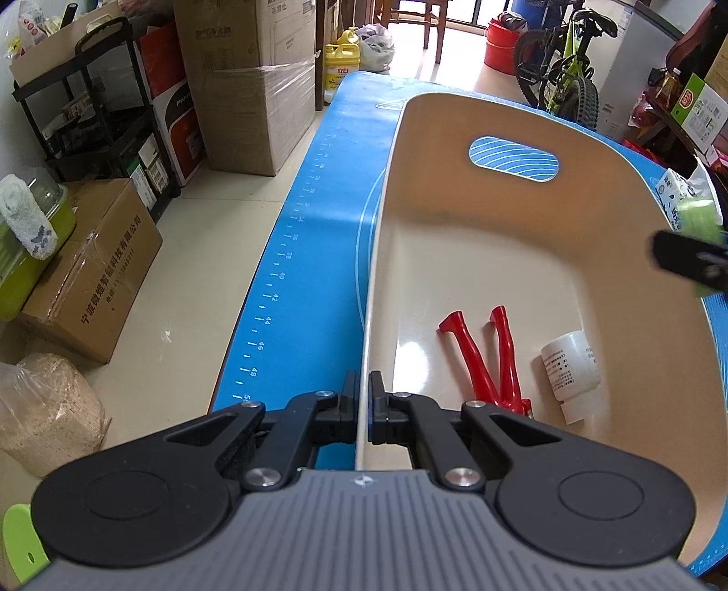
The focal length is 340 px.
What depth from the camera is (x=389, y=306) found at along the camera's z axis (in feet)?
0.79

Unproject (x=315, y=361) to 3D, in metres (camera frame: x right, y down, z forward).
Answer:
(-0.034, 0.043, 0.223)

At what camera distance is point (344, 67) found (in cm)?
114.7

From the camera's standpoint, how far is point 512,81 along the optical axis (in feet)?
5.22

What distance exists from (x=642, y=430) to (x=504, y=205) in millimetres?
217

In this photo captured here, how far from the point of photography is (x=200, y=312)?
72.1cm

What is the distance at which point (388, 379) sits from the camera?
0.21 m

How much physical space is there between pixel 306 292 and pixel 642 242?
263mm

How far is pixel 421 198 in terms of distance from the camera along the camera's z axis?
0.27 meters

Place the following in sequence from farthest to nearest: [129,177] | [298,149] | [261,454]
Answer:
[298,149] > [129,177] > [261,454]

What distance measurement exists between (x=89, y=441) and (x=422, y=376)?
71.9cm

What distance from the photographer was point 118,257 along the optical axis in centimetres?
63.0

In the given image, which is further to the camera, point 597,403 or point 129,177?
point 129,177

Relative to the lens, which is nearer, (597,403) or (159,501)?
(159,501)

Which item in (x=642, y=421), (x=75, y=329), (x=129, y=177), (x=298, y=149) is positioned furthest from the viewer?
(x=298, y=149)

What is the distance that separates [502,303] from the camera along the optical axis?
0.829 feet

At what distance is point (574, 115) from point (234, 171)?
0.99m

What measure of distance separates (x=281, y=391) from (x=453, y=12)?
3264 mm

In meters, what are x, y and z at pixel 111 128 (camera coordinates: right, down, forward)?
(-0.635, -0.422, 0.591)

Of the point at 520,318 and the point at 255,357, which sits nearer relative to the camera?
the point at 255,357

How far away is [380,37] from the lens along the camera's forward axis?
4.284 ft

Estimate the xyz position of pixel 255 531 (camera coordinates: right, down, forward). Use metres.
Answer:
(-0.017, 0.036, 0.041)

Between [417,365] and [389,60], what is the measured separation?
170.3cm
